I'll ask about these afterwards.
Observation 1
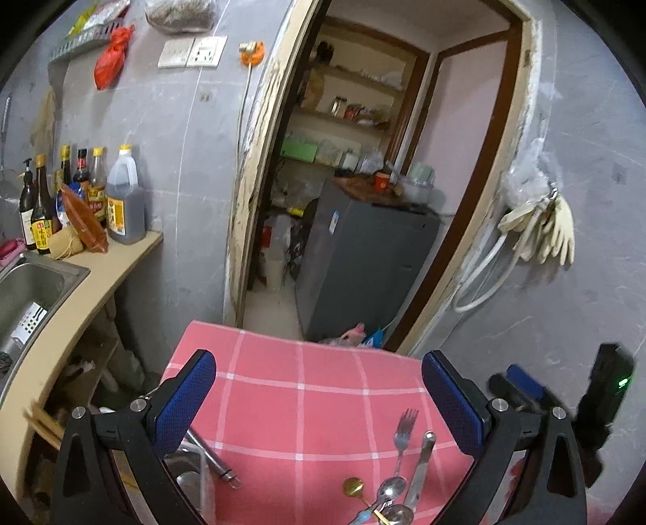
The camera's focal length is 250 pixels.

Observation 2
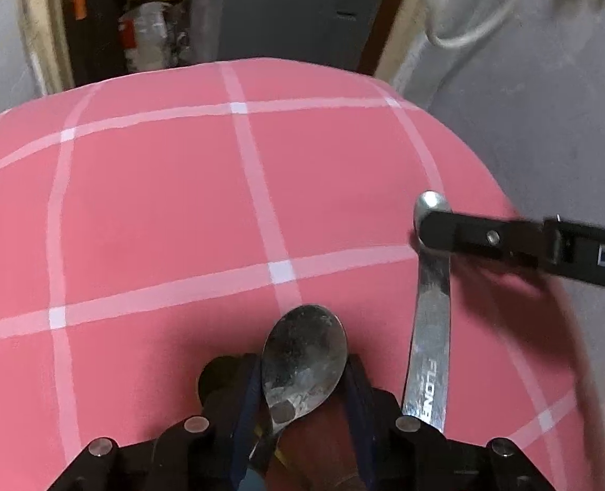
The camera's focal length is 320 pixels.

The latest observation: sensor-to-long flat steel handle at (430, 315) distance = 0.14 metres.
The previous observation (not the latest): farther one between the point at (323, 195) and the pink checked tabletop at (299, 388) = The point at (323, 195).
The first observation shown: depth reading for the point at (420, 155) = 1.39 metres.
